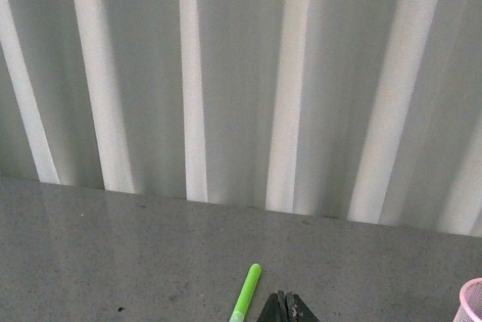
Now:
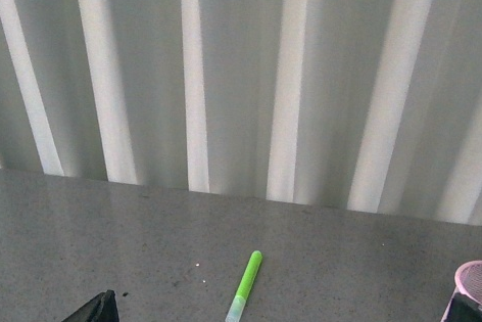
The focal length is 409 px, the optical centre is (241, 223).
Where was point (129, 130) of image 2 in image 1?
[126, 138]
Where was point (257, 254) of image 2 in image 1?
[256, 266]
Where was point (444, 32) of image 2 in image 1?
[447, 41]
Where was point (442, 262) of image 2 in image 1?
[445, 275]
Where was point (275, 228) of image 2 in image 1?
[274, 239]
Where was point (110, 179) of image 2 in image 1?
[107, 188]
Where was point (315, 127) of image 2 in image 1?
[315, 136]
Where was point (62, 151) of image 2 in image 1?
[58, 159]
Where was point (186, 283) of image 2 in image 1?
[183, 297]
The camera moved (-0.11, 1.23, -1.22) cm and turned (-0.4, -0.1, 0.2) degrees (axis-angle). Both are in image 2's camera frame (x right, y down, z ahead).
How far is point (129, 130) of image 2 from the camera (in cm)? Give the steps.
In image 1: (126, 138)
Lens distortion: small
Corrected for the turn = (126, 138) rotated by (0.4, 0.1, -0.2) degrees = (126, 135)
Shift in y = 135 − 130 = 5 px, too small to triangulate
Estimated depth ≈ 69.9 cm
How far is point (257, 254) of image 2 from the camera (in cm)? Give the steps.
In image 1: (256, 266)
Lens distortion: small
Corrected for the turn = (256, 266) rotated by (0.4, 0.1, -0.2) degrees = (257, 263)
Shift in y = 263 − 254 = 9 px, too small to triangulate
Estimated depth ≈ 56.9 cm
